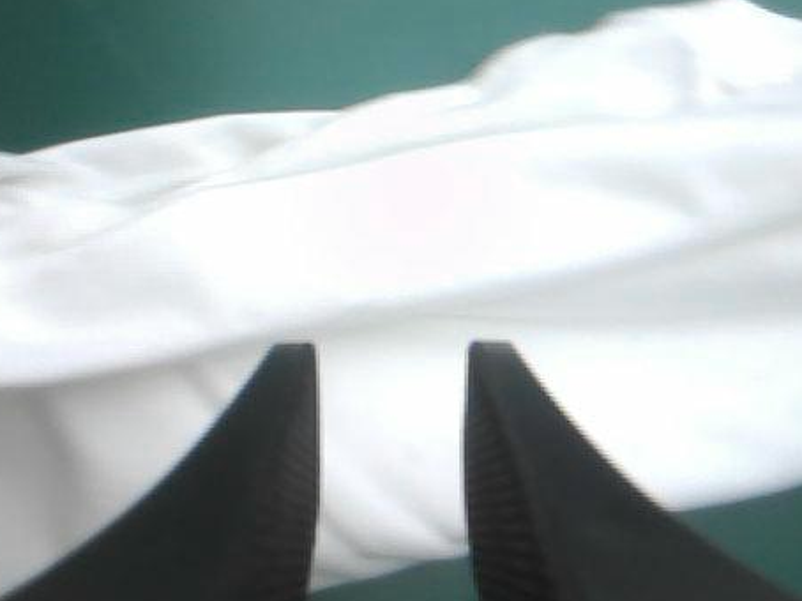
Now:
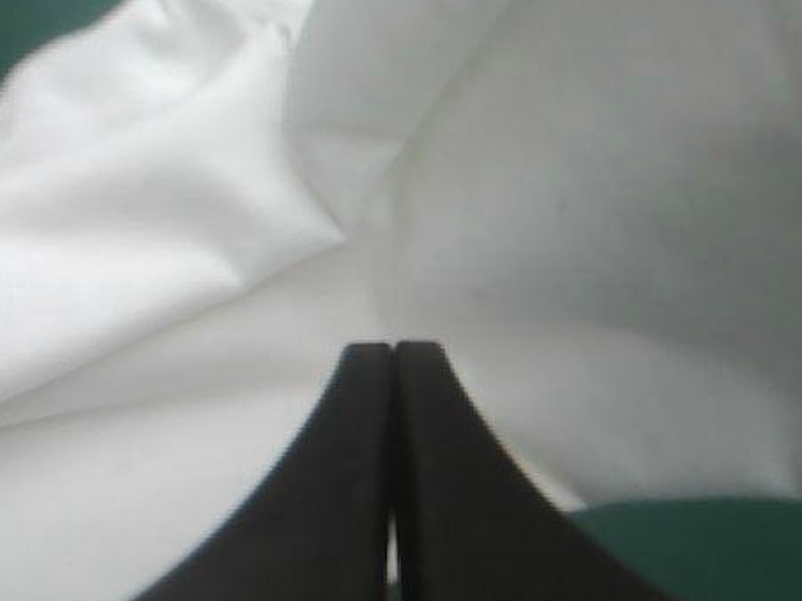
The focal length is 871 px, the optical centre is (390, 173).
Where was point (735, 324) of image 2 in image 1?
out of view
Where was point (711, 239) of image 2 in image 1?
out of view
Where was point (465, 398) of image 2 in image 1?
on the gripper
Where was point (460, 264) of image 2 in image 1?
out of view
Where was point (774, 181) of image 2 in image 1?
out of view
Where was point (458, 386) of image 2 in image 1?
on the gripper
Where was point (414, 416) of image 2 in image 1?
on the gripper
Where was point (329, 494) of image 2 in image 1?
on the gripper
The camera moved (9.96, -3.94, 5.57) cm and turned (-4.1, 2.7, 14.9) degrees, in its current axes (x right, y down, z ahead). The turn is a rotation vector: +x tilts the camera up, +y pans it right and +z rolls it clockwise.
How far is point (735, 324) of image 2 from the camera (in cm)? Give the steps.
In image 1: out of view, so can't triangulate
Depth ≈ 23.1 cm
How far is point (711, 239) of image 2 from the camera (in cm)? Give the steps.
In image 1: out of view, so can't triangulate
Depth ≈ 22.9 cm
